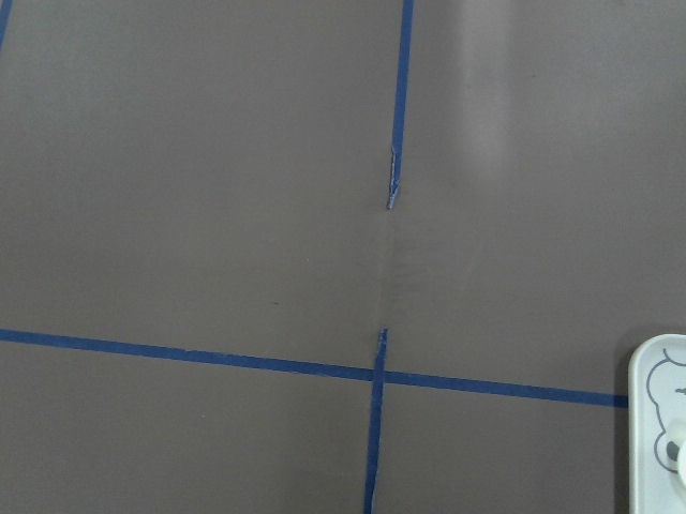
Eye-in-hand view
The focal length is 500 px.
### camera to the spot at pixel 344,323 distance pls
[inches] A rough figure will do. Just the number.
17

### Can you tell if the spot at pixel 385,373 is more than 40 inches away from the camera? (Y/N)
N

### Estimate the camera's range to the spot at pixel 642,223. [inches] A rough figure will do. Just the number.
17

### Depth of the spot at pixel 15,314 from the viewer? [inches] A rough figure will do. Just the number.
18

